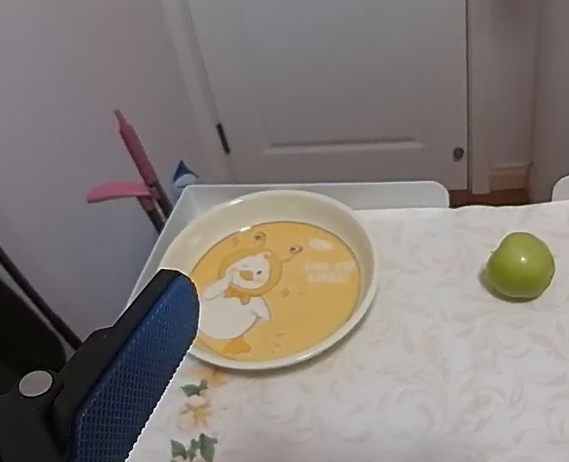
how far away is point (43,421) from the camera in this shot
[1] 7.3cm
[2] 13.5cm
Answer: 1
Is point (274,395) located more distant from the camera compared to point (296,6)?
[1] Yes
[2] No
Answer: 2
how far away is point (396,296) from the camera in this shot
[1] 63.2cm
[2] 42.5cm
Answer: 2
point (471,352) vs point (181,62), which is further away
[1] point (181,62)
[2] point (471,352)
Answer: 1
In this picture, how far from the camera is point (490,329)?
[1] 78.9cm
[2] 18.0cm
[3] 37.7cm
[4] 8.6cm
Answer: 3
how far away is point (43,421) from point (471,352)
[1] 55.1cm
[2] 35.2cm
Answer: 2
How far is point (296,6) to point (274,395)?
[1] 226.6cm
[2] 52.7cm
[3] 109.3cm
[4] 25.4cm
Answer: 3
